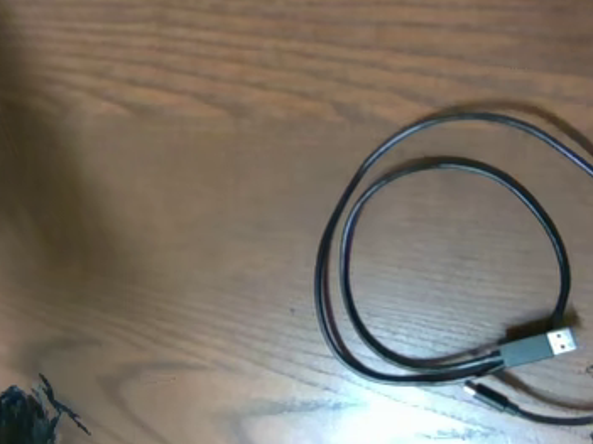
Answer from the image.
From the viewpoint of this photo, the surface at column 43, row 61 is 46.3 centimeters away.
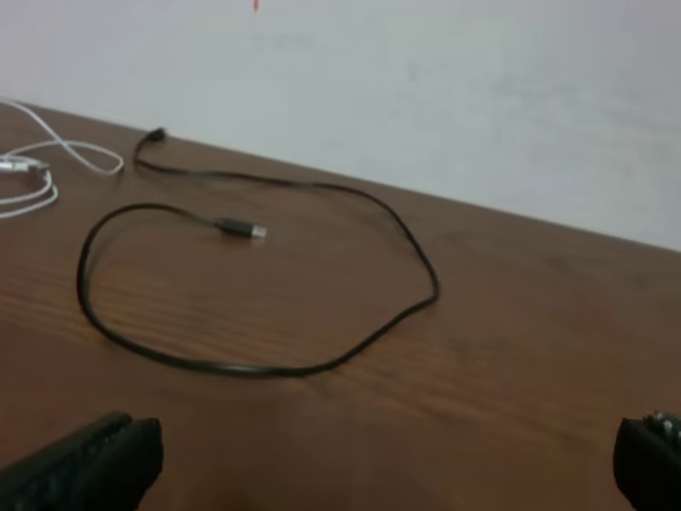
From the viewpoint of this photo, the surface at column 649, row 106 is 51.9 centimeters away.
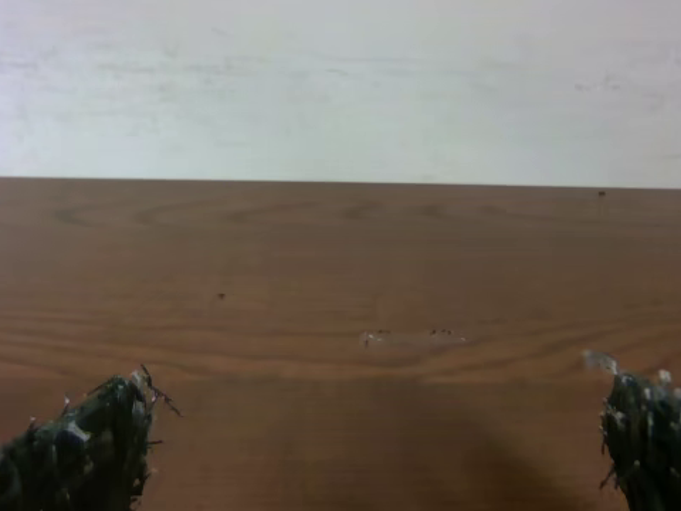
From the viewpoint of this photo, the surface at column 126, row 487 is 8.9 centimeters away.
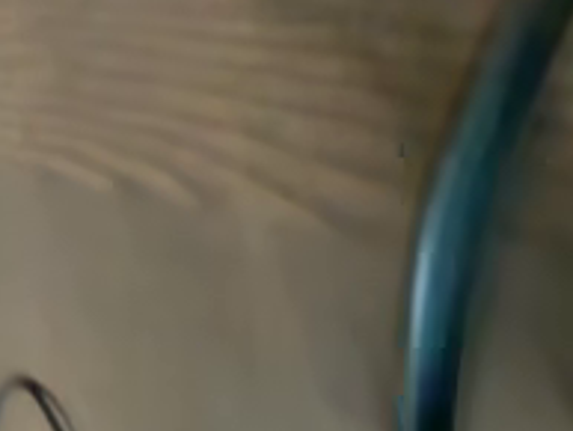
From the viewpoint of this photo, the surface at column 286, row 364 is 36.7 centimeters away.
